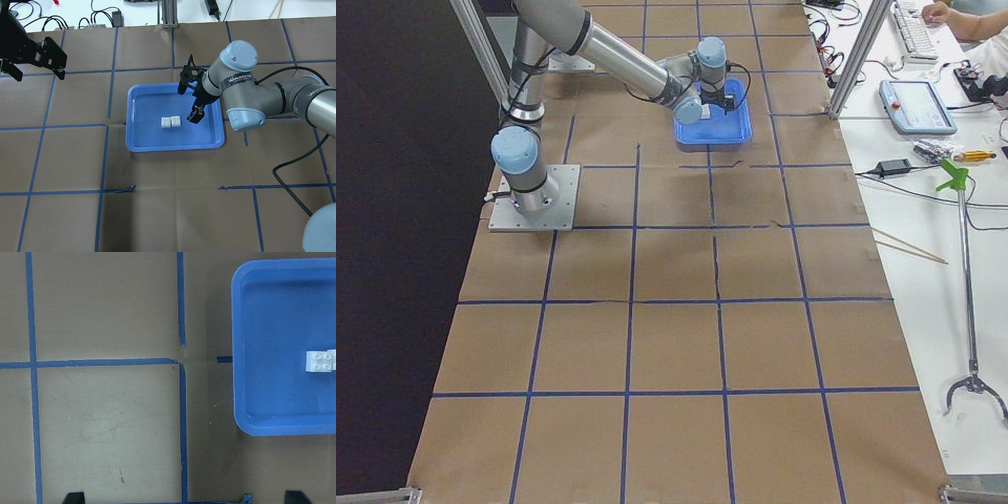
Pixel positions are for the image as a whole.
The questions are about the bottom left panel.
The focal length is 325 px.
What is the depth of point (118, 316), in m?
0.522
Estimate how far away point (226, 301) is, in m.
0.520
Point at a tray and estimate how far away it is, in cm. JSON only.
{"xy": [285, 314], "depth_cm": 52.0}
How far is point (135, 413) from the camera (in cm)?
53.2
